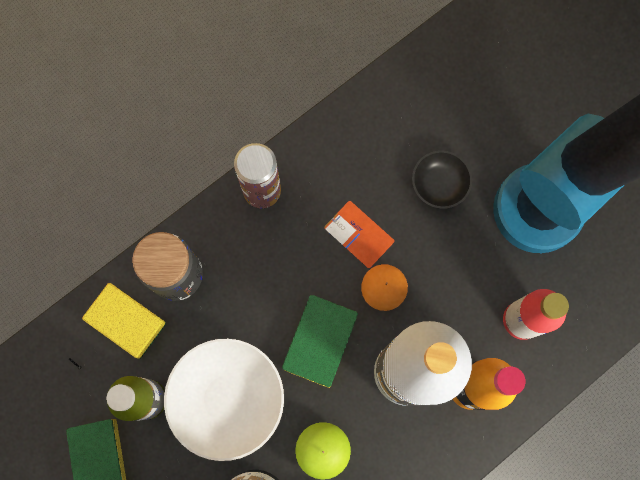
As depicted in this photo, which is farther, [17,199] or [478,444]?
[17,199]

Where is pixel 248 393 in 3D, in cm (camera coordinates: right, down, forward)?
(-9.5, 20.4, 107.7)

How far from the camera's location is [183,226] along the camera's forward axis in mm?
1128

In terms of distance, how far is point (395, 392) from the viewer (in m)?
0.914

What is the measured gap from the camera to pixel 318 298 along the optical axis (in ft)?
3.544

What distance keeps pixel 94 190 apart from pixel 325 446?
1.114m

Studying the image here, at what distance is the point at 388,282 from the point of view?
3.462 feet

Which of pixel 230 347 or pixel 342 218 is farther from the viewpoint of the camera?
pixel 342 218

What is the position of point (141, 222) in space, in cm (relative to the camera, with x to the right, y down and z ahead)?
(-41.7, -4.1, 189.0)

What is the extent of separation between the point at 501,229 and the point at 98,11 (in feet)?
4.307

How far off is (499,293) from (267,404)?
34.9 cm

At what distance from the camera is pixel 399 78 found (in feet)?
3.853

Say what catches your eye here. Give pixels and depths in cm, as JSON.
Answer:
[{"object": "bottle", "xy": [423, 365], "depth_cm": 80.5}]

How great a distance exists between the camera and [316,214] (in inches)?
44.58

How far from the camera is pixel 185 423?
1051 mm

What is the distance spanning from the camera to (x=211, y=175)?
191.4cm

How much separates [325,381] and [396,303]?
0.138m

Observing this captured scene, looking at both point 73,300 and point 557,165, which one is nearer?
point 557,165
